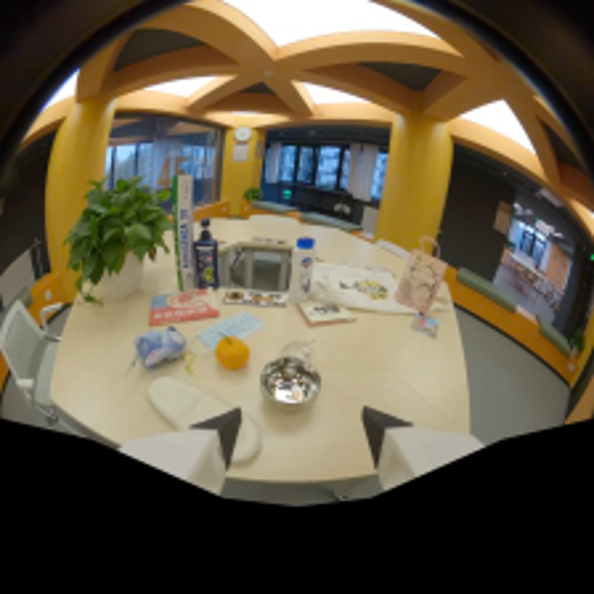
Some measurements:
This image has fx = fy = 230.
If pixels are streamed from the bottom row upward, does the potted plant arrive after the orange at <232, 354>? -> yes
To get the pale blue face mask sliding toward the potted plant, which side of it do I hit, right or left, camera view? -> right
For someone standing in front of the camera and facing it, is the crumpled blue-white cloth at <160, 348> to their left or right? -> right
